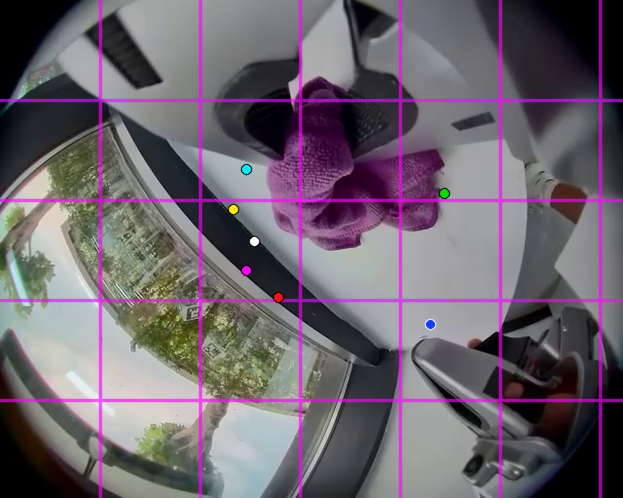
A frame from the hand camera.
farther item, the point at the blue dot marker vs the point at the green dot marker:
the point at the blue dot marker
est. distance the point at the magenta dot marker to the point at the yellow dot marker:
3.4 inches
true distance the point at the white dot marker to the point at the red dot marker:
3.4 inches
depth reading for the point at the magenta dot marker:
7.2 inches
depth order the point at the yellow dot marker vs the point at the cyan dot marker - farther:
the point at the yellow dot marker
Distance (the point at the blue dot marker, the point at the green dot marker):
9.4 inches
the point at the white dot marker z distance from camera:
8.0 inches
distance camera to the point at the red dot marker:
8.0 inches
